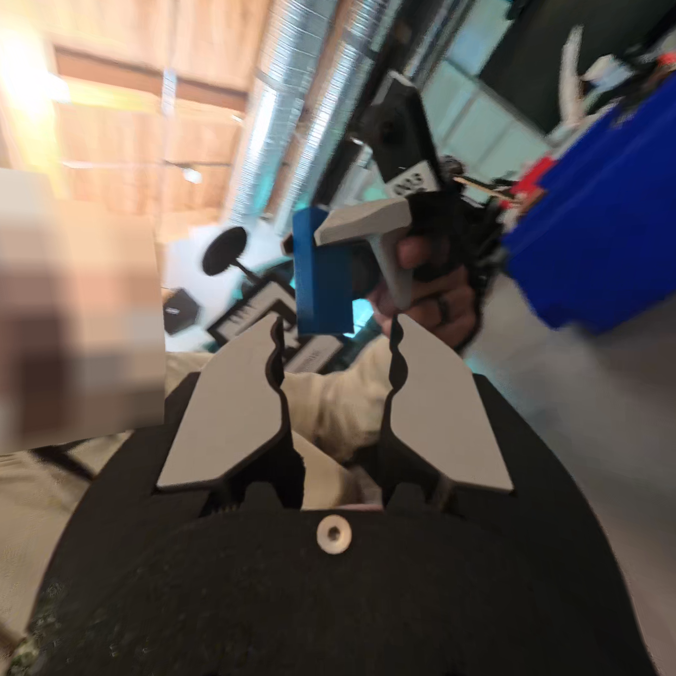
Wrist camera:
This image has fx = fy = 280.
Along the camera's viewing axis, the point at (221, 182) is 348 cm out.
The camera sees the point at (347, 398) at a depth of 41 cm.
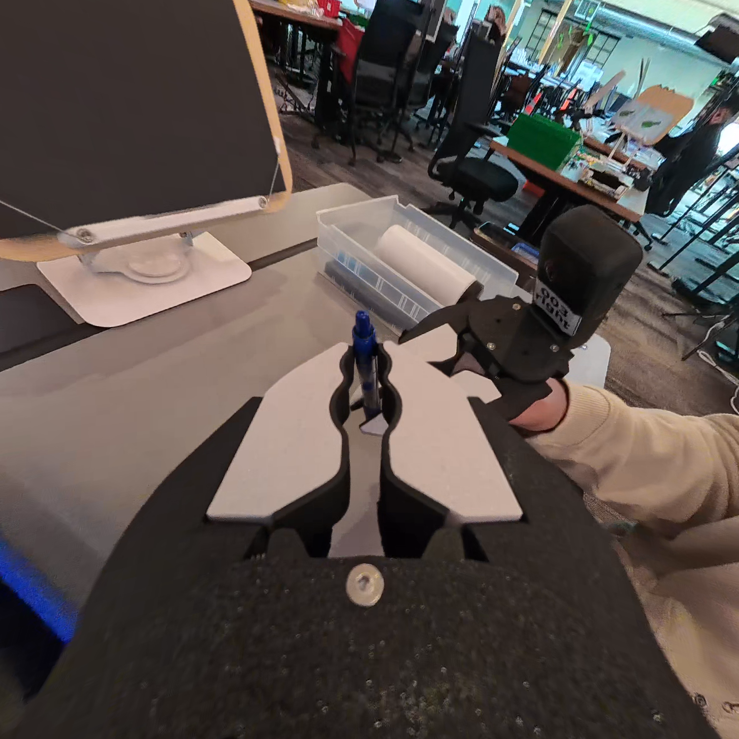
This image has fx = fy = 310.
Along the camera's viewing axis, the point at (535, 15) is 456 cm out.
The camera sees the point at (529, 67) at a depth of 470 cm.
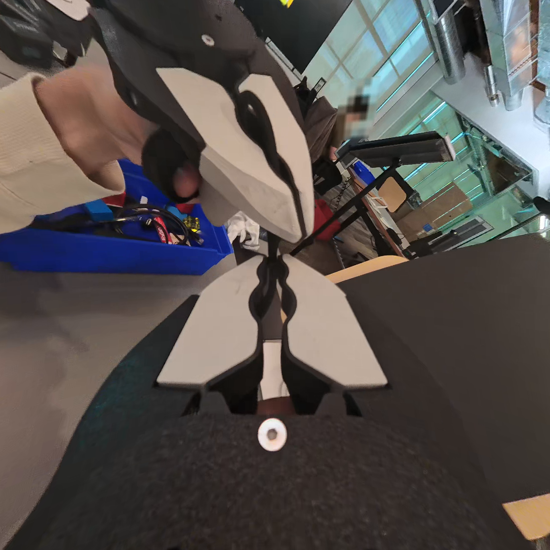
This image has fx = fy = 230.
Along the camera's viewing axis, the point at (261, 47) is 13 cm out.
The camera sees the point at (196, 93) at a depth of 10 cm.
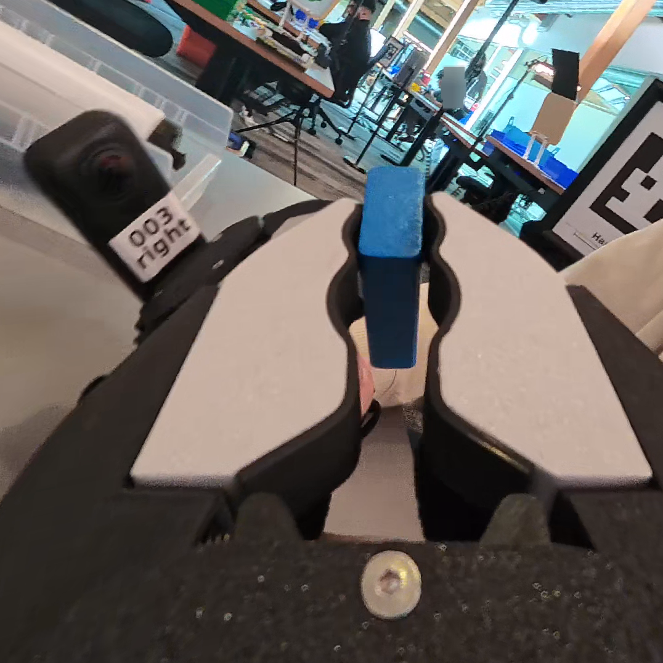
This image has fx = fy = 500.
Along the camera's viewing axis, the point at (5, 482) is 25 cm out.
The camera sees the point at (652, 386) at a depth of 7 cm.
